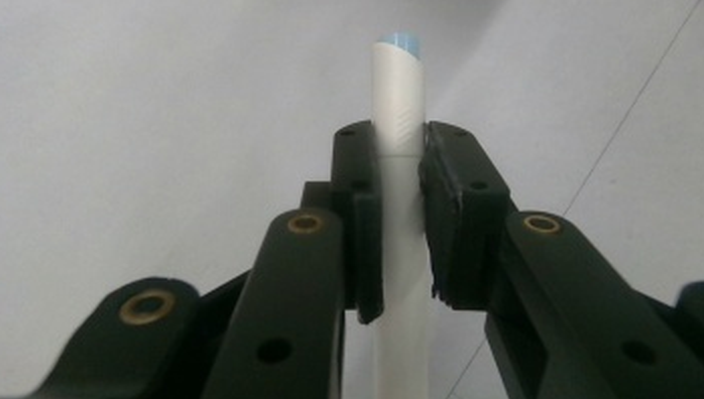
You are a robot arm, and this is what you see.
Range to the spot at (396, 335)?
=> 0.095 metres
What depth would a depth sensor at the camera report for the white tabletop located at (124, 111)? (Use "N/A" if it's out of view.)
=> 0.175 metres
